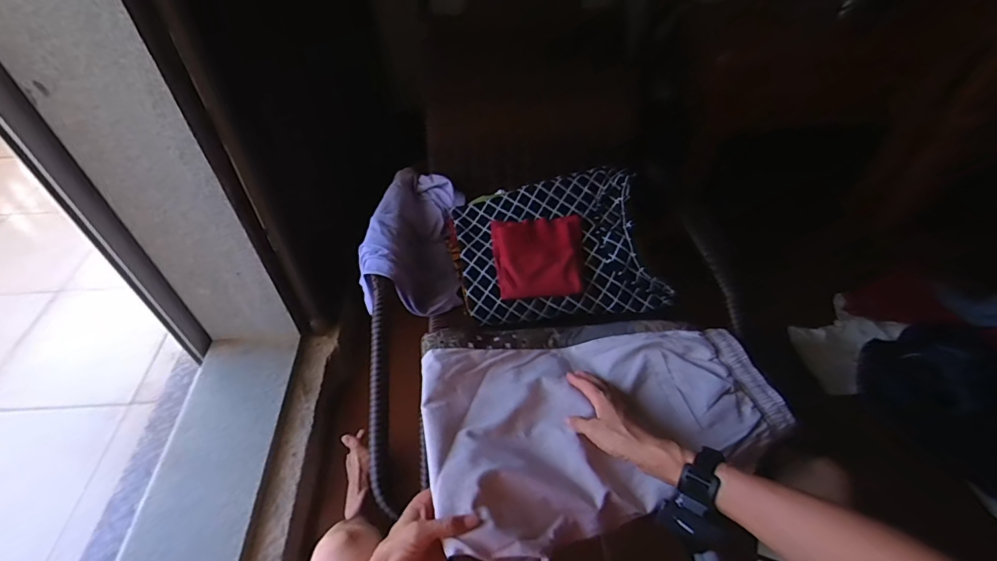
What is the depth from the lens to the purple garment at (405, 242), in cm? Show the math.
Edge pixels: (413, 169), (414, 315)
Real size parallel to the image plane ≈ 27.6 cm
Size in pixels = √((414 − 413)² + (315 − 169)²) = 146 px
Focal length ≈ 470 px
Depth = focal length × real size / size in pixels = 470 × 27.6 / 146 = 88.8 cm
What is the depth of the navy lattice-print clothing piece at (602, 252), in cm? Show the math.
Edge pixels: (459, 276), (634, 236)
Real size parallel to the image plane ≈ 30.7 cm
Size in pixels = √((634 − 459)² + (276 − 236)²) = 180 px
Depth = focal length × real size / size in pixels = 470 × 30.7 / 180 = 80.2 cm
